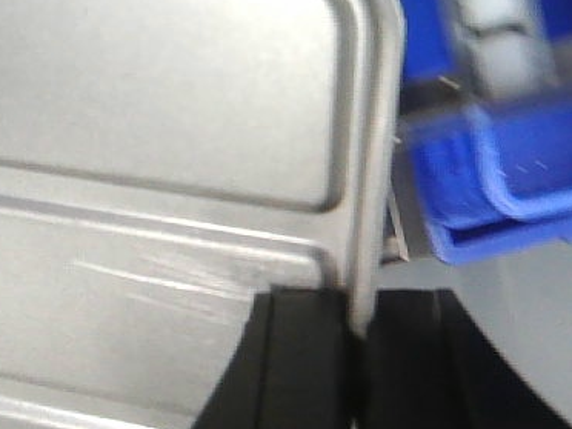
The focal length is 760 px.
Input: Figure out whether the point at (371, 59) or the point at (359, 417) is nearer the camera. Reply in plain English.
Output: The closer one is the point at (359, 417).
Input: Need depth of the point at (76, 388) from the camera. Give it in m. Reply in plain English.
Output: It's about 0.161 m away.
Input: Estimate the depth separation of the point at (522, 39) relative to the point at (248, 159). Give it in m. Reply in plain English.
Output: by 0.181 m
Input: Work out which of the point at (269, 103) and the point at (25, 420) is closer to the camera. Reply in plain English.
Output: Going with the point at (269, 103).
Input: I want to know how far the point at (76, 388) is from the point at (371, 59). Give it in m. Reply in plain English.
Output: Around 0.088 m.
